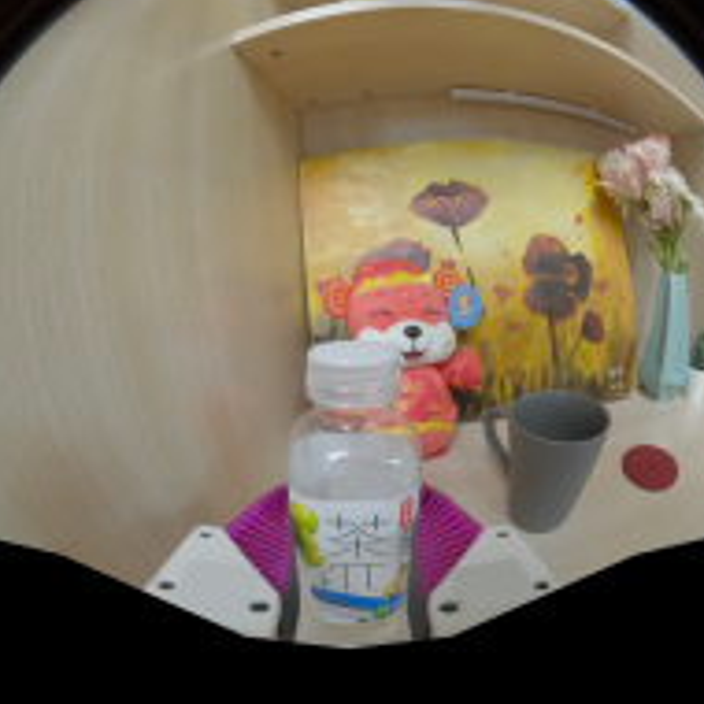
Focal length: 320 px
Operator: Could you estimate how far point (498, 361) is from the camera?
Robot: 39.5 cm
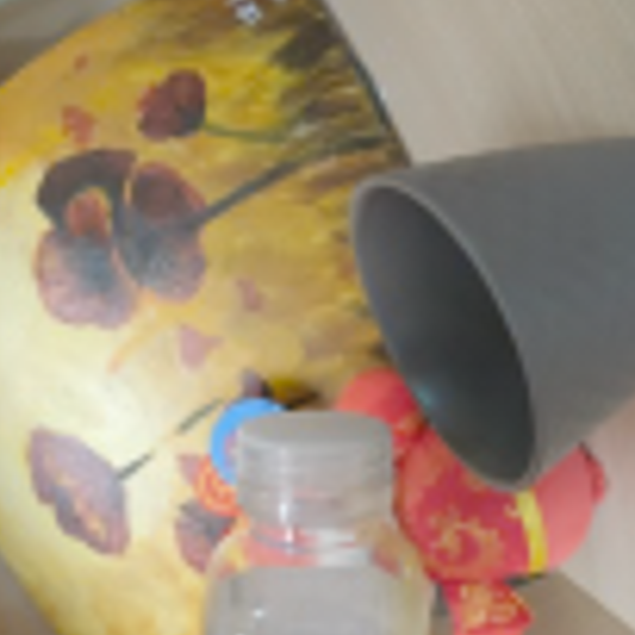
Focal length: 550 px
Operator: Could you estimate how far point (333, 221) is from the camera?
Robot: 32.6 cm
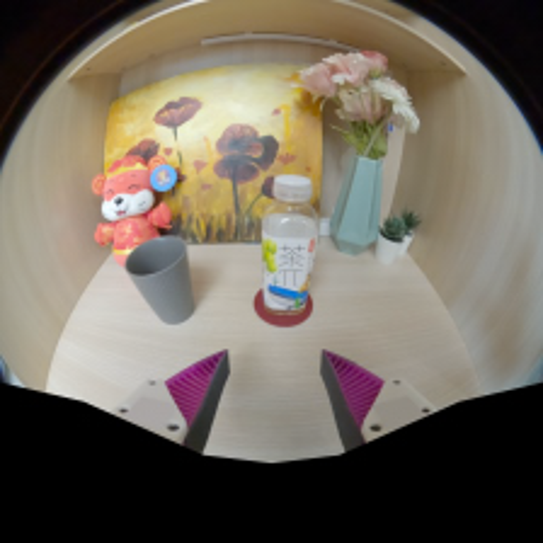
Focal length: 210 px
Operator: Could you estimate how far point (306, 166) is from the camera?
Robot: 37.4 cm
